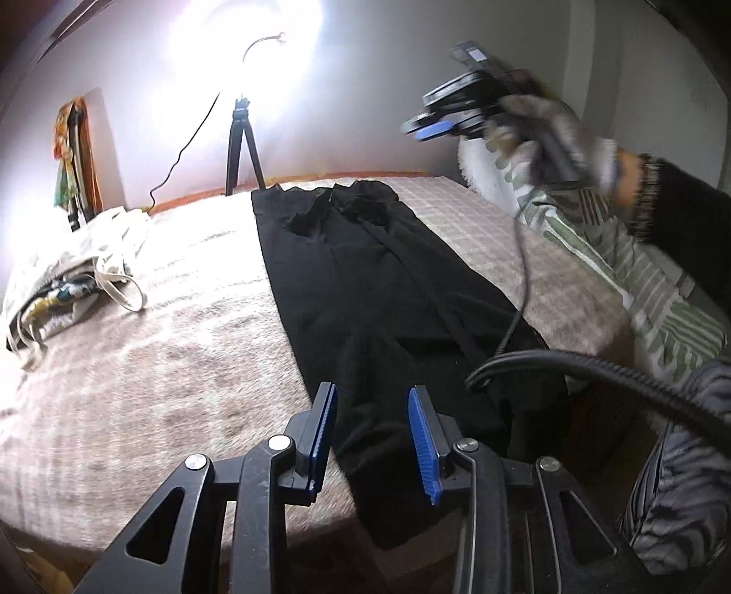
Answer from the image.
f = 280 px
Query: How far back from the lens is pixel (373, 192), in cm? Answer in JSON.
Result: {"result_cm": 47.6}
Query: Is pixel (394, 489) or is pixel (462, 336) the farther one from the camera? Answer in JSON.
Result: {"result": "pixel (462, 336)"}
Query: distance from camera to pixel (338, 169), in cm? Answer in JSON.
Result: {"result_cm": 61.5}
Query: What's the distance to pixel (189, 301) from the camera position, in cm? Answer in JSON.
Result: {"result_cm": 23.1}
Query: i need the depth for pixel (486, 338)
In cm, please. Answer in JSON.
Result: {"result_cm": 22.9}
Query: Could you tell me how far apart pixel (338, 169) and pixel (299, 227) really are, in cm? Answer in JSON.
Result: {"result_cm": 37.1}
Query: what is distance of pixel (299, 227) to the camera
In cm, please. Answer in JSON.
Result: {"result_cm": 33.7}
